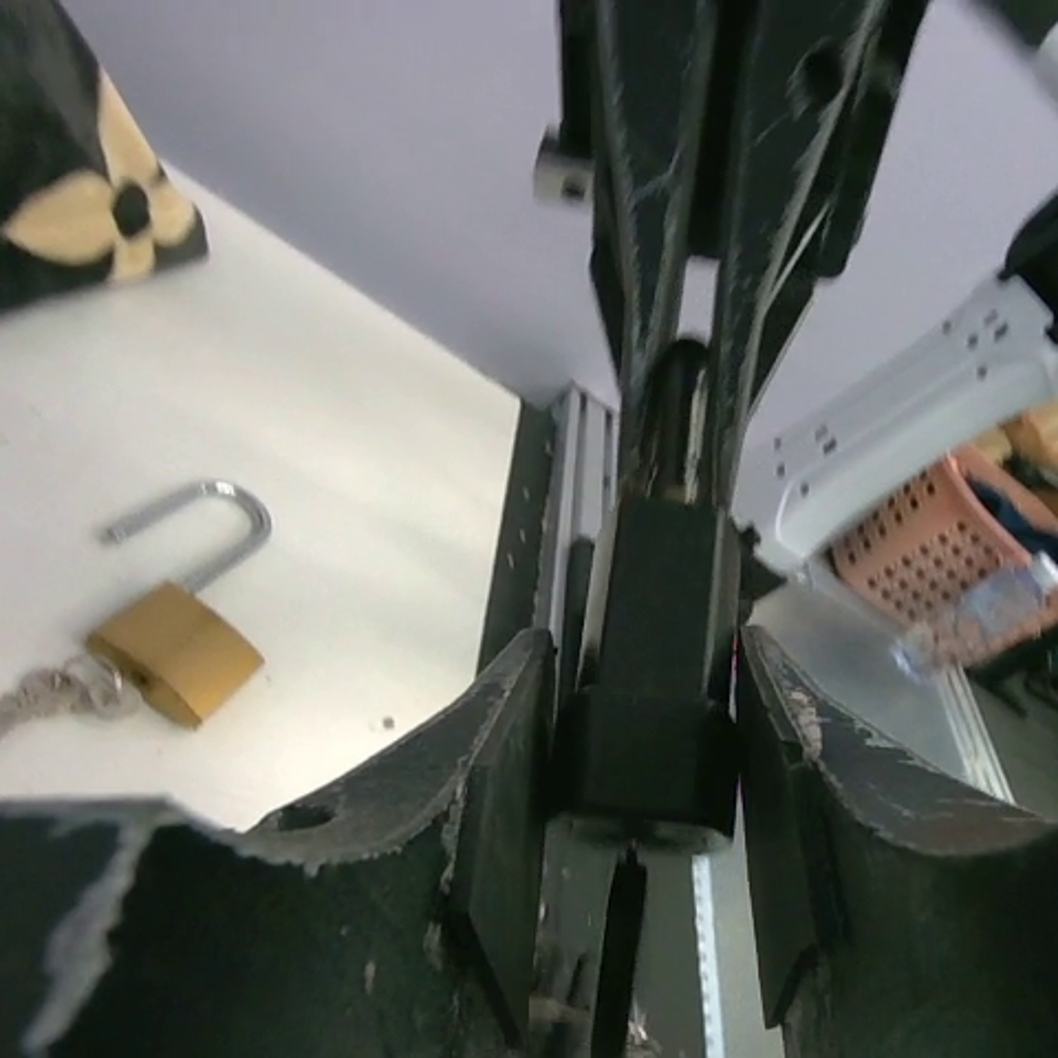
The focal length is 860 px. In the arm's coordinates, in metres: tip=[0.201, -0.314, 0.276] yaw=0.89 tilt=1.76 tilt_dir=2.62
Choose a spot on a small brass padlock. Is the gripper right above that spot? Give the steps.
Small brass padlock: at (170, 644)
Going straight down, the gripper lands at: (643, 638)
Gap right in the image ~ -0.064 m
Gap up in the image ~ 0.153 m
Image right, in the arm's axes = (cos(yaw), sin(yaw)) = (cos(0.89), sin(0.89)) = (0.629, 0.777)
Image up, in the arm's axes = (-sin(yaw), cos(yaw)) = (-0.777, 0.629)
Move = gap right * image right + gap up * image up = -0.064 * (0.629, 0.777) + 0.153 * (-0.777, 0.629) = (-0.159, 0.047) m
Goal = tip + move = (0.201, -0.314) + (-0.159, 0.047) = (0.042, -0.267) m
Distance to move = sqrt((-0.159)**2 + 0.047**2) = 0.166 m
Lined up (within 0.02 m)? 0.166 >= 0.02, so no
